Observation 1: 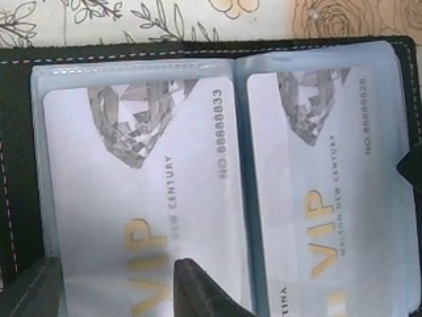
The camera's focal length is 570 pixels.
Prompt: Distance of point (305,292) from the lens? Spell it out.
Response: eighteen centimetres

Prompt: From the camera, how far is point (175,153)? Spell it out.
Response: sixteen centimetres

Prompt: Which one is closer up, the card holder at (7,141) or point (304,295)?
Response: the card holder at (7,141)

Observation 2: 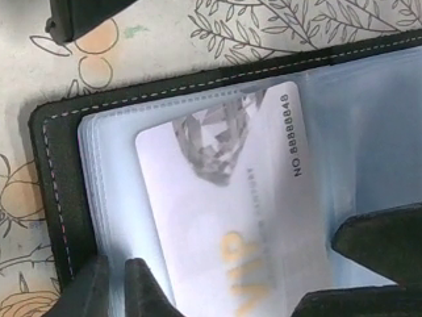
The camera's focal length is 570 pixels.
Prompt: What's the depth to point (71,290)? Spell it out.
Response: eleven centimetres

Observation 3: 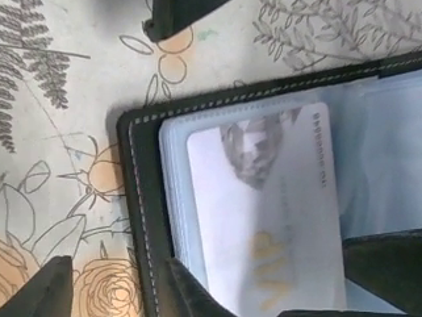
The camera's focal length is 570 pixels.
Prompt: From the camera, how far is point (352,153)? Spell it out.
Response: twenty centimetres

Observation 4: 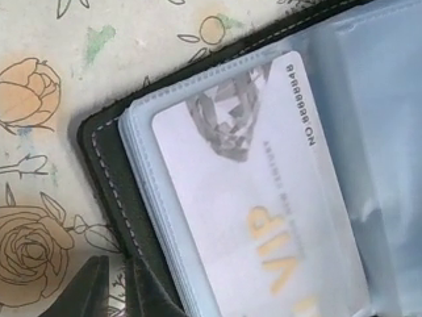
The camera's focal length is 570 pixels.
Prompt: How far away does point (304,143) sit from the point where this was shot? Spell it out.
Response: seventeen centimetres

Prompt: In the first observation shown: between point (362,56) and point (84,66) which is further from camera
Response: point (362,56)

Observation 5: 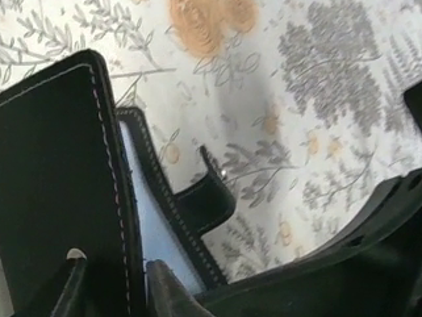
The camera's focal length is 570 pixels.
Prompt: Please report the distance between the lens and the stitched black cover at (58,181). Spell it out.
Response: fourteen centimetres

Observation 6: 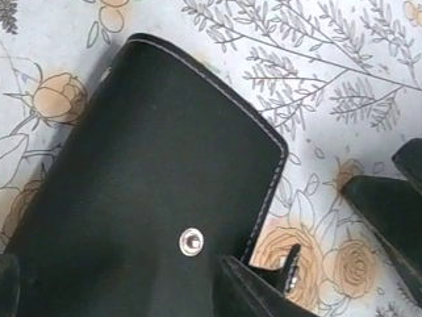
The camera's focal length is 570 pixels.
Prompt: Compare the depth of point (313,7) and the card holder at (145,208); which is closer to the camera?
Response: the card holder at (145,208)

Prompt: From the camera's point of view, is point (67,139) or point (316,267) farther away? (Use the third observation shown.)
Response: point (316,267)

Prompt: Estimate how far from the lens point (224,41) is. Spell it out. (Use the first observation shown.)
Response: eighteen centimetres

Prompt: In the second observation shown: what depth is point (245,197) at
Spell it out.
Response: seventeen centimetres

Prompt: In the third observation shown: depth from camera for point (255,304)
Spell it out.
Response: eighteen centimetres

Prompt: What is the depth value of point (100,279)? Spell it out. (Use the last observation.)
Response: sixteen centimetres

